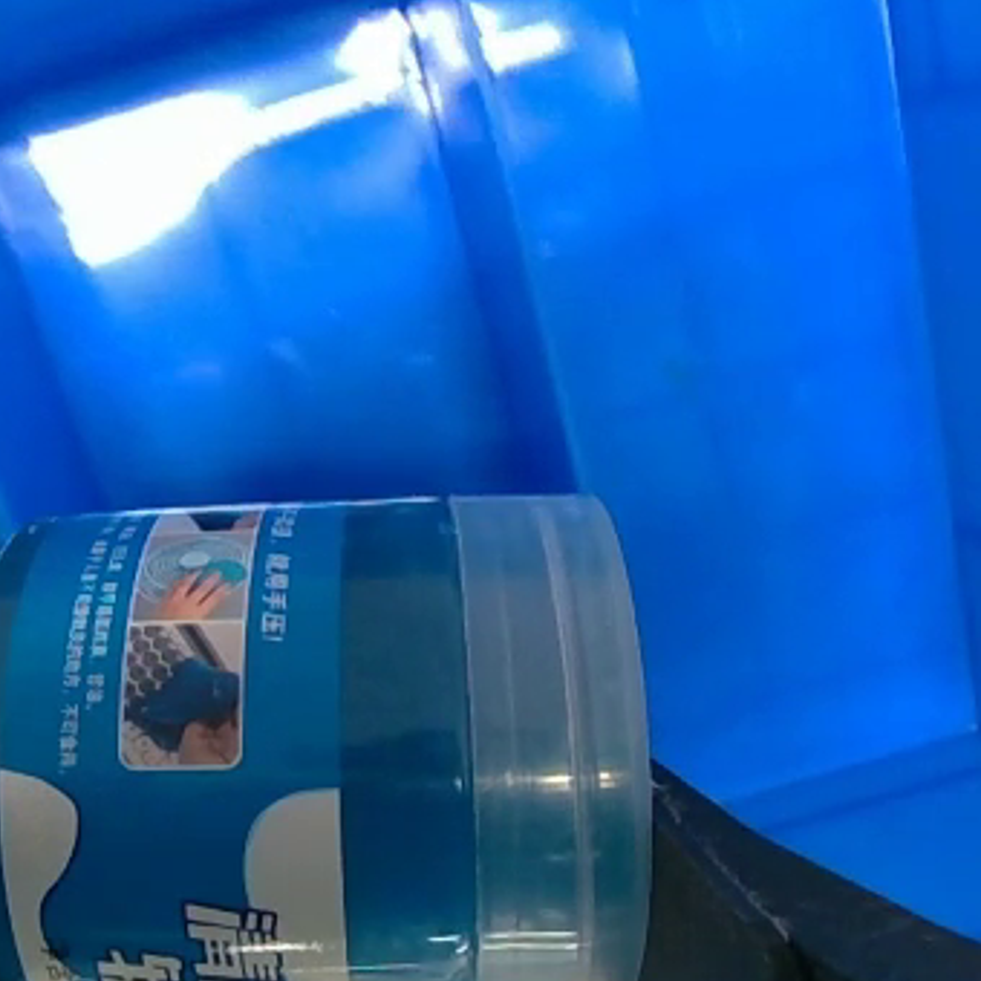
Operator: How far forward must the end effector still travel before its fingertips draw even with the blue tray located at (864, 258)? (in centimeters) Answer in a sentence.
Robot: Along where the gripper points, the separation between its tips and the blue tray located at (864, 258) is 10.5 cm.
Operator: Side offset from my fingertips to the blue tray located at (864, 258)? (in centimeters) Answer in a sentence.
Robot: The lateral offset of the blue tray located at (864, 258) from the gripper fingertips is 9.8 cm to the right.
